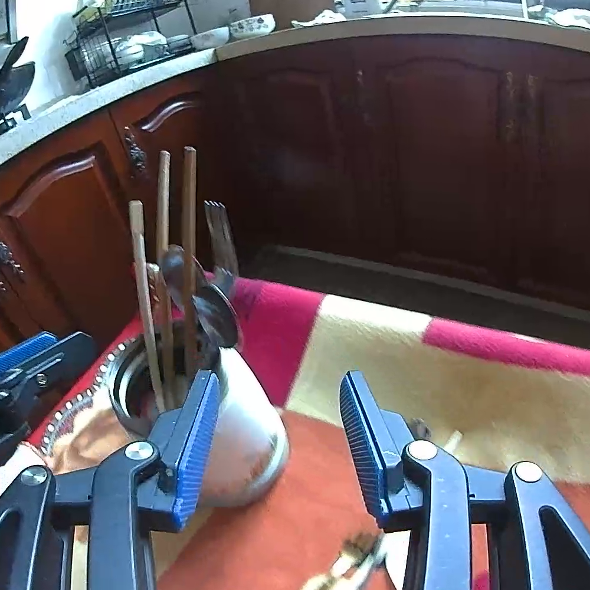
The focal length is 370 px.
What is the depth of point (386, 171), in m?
0.892
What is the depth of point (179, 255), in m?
0.211
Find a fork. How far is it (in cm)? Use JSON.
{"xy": [221, 237], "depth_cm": 21.3}
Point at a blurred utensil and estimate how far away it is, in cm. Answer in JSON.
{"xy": [348, 577], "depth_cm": 19.0}
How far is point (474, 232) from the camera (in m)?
0.854
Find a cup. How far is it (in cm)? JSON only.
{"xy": [236, 436], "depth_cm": 21.2}
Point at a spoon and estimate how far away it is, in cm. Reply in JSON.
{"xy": [211, 308], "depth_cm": 19.8}
